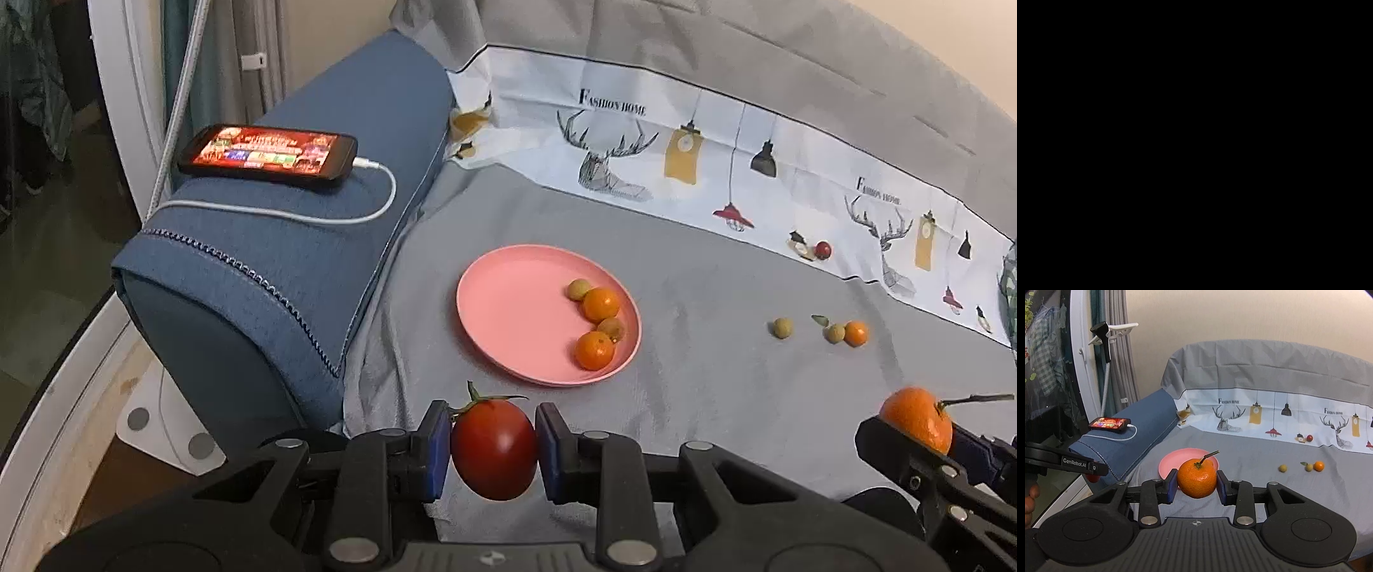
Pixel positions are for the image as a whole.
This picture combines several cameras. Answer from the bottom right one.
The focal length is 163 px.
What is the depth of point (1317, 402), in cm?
68.2
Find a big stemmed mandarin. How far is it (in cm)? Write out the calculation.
Pixel: (1197, 479)
Edges: (1177, 478), (1216, 479)
Apparent span = sqrt((1216 - 1177)^2 + (479 - 478)^2) = 39 px
True span ≈ 3.1 cm
Distance = focal length * true span / apparent span = 163 * 3.1 / 39 = 13.0 cm
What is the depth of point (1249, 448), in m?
0.636
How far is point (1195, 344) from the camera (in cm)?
81.8
